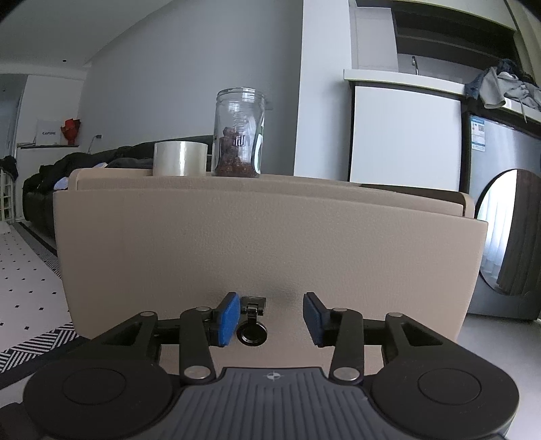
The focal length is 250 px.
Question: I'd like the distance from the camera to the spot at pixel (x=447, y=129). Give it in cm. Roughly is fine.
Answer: 74 cm

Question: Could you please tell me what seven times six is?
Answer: Seven times six is forty-two.

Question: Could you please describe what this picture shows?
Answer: A black robot gripper faces a large beige box-like object with a metal can and a glass jar behind its top edge, in a white room.

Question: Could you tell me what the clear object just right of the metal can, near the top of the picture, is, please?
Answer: It is a glass jar with something dark in the bottom.

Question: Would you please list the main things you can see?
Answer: Black gripper, beige box-like object, glass jar, metal can, white cabinet, dark cloth

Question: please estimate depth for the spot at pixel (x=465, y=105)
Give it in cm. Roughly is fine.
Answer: 66 cm

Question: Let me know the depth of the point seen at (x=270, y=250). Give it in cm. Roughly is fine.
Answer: 18 cm

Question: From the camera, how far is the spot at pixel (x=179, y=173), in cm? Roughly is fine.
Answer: 36 cm

